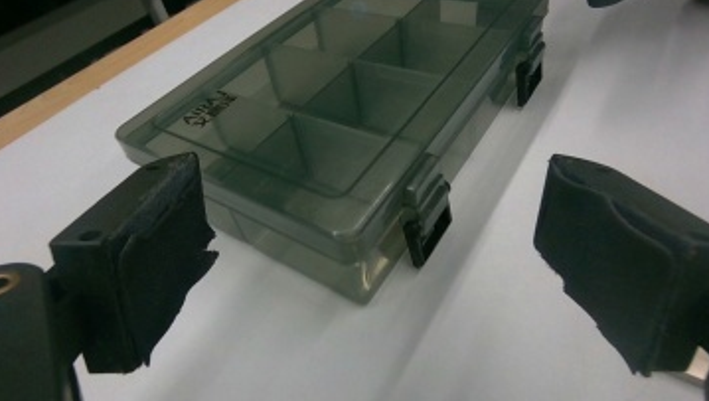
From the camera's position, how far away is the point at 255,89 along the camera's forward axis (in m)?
0.240

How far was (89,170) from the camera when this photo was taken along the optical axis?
256 millimetres

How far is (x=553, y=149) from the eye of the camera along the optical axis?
0.696 feet

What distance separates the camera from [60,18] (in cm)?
139.8

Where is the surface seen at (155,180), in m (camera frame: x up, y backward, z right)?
(0.004, -0.085, -0.040)

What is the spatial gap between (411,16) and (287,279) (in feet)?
0.540

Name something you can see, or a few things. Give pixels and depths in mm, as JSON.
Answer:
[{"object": "box", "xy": [340, 107], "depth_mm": 213}, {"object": "latch", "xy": [427, 230], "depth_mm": 161}]

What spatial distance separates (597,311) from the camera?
0.084 m

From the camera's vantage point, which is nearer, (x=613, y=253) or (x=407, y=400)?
(x=613, y=253)

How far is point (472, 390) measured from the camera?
14.0 centimetres

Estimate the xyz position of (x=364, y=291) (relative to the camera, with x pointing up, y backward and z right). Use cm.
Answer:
(-3.4, -16.1, 0.4)

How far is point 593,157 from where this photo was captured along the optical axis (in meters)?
0.204

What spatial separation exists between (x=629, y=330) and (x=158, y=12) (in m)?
1.827

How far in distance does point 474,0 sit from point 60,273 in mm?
244

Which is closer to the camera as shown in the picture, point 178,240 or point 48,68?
point 178,240

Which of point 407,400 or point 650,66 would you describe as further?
point 650,66

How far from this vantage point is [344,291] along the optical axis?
0.551ft

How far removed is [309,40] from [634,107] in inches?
7.30
